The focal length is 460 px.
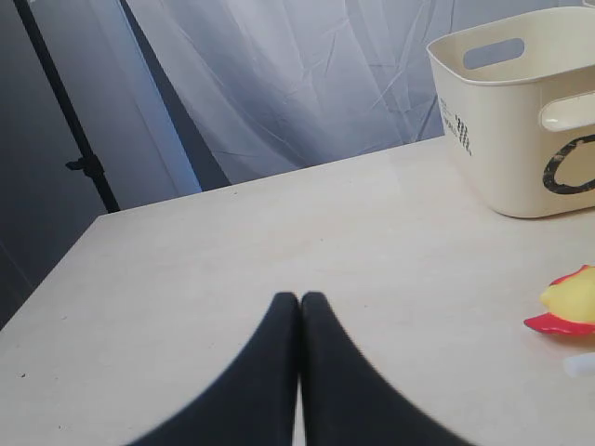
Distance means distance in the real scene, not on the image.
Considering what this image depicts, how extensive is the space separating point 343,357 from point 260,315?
1.192 feet

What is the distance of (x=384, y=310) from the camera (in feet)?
1.304

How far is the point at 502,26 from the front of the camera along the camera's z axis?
1.875 ft

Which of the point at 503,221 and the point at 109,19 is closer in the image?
the point at 503,221

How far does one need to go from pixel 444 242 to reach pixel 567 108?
26.5cm

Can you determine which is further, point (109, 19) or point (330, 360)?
point (109, 19)

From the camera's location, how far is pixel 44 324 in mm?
523

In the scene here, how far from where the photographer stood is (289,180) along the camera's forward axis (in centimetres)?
69.2

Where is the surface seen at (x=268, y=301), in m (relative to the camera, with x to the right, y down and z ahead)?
(-0.028, 0.098, 0.451)

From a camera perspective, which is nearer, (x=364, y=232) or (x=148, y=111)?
(x=364, y=232)

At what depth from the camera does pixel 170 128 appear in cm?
102.6

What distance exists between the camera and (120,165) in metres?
1.116

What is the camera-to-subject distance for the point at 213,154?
1022mm

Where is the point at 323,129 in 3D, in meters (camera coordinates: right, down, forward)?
(0.053, -0.139, 0.878)

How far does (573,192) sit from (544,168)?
1.66 inches

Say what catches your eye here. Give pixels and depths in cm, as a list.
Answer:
- dark stand [83,163]: 82.5 cm

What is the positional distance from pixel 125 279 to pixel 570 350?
1.535 ft

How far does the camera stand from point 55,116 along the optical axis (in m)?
1.040
